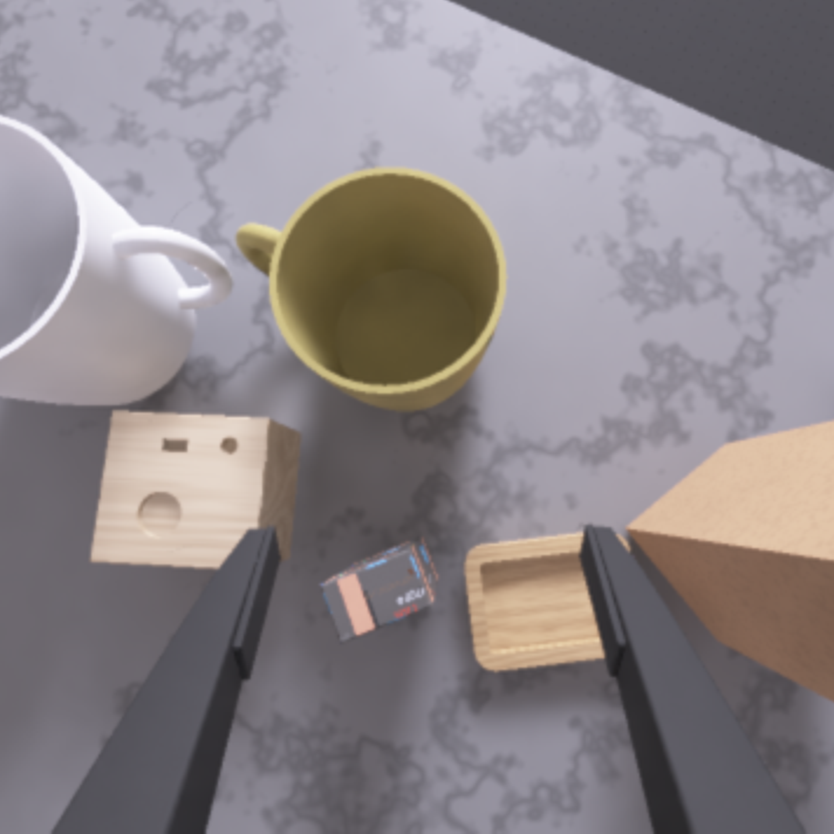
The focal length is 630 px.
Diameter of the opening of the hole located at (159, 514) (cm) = 1.8
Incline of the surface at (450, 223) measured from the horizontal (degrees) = 87
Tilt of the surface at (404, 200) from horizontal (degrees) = 88
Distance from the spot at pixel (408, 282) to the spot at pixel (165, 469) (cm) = 14.9
